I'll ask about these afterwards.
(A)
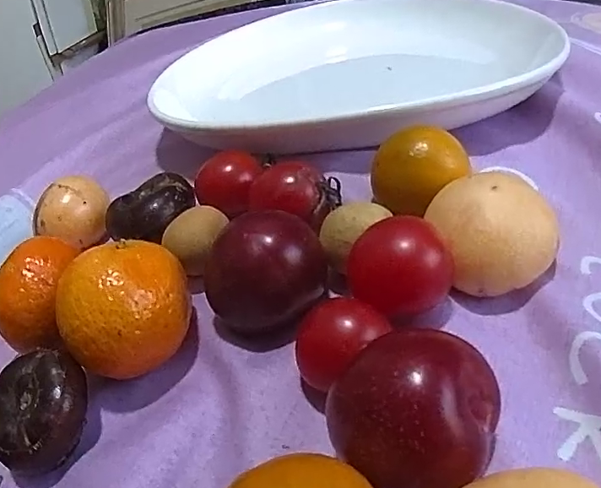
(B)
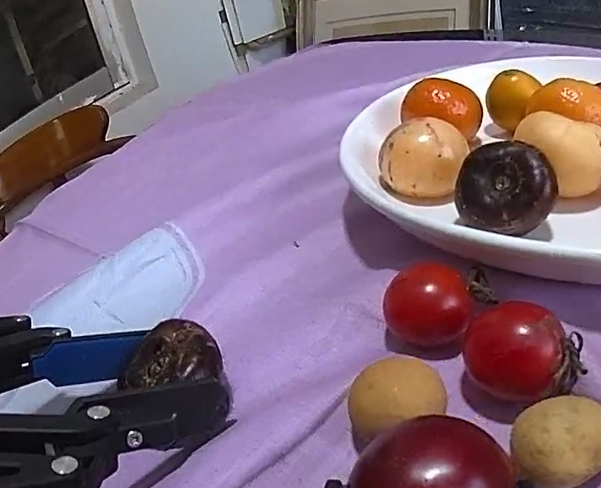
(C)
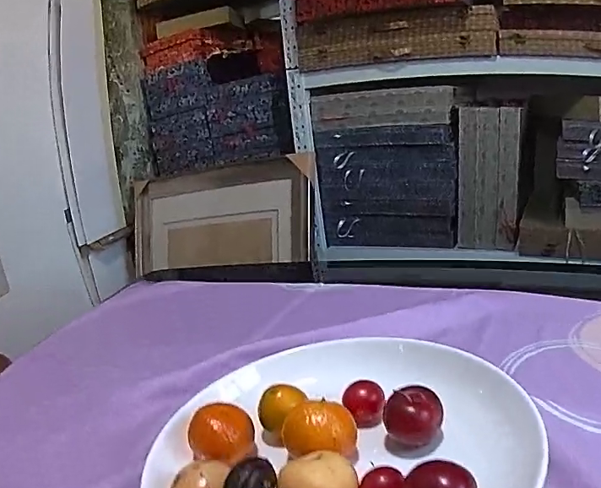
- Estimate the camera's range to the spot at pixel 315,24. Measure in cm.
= 136.0
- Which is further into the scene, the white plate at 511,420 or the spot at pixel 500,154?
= spot at pixel 500,154
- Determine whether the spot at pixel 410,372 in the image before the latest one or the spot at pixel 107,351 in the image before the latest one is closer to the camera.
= spot at pixel 410,372 in the image before the latest one
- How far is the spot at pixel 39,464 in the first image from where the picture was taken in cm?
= 14.2
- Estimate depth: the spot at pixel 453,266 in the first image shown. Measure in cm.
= 15.8
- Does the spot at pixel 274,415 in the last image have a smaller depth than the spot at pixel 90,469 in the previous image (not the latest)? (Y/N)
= N
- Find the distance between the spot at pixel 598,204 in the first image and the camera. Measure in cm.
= 19.1
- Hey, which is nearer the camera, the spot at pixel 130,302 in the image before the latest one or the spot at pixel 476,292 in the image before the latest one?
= spot at pixel 476,292 in the image before the latest one
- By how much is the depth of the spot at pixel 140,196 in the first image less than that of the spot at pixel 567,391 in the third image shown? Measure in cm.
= 12.1
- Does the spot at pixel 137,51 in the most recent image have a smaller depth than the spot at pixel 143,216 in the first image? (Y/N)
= N
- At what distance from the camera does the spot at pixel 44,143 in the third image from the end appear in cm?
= 43.8
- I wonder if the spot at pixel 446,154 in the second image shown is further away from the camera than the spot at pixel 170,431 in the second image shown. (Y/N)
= Y
